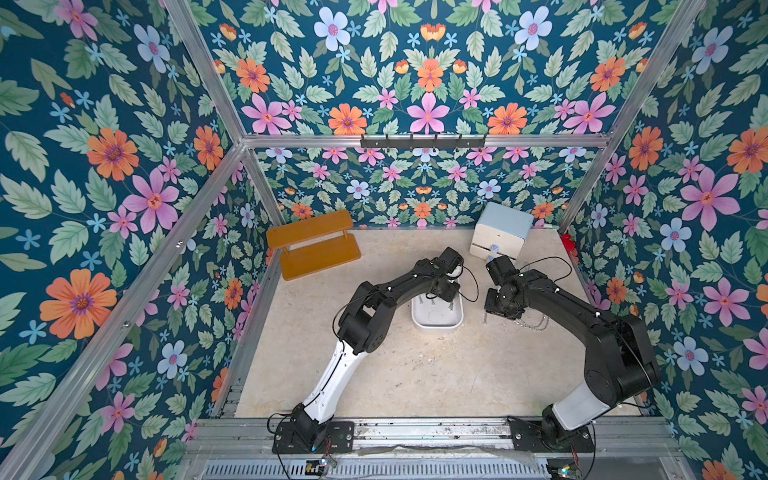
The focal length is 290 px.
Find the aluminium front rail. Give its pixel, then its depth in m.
(642, 447), 0.749 m
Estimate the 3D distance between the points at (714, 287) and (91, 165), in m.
1.289
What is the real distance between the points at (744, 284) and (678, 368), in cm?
27.2
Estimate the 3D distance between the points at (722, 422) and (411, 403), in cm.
69.9
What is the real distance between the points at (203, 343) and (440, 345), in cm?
67.6
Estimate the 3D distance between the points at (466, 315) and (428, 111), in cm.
65.6
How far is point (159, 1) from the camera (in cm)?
66.5
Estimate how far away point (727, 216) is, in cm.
62.8
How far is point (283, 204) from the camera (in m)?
1.174
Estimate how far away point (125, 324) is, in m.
0.546
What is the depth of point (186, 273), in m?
0.755
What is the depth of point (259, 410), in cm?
79.9
